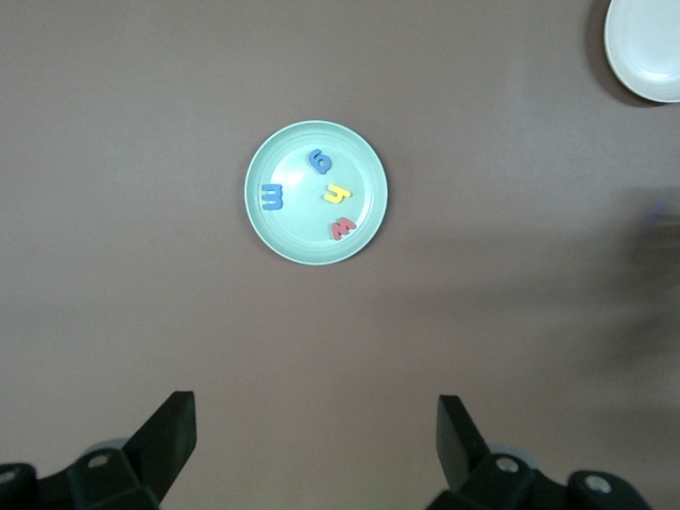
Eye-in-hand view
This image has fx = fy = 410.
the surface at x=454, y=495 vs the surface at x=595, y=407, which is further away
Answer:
surface at x=595, y=407
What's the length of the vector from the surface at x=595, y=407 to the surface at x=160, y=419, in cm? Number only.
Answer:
72.7
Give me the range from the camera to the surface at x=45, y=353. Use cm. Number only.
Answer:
63.1
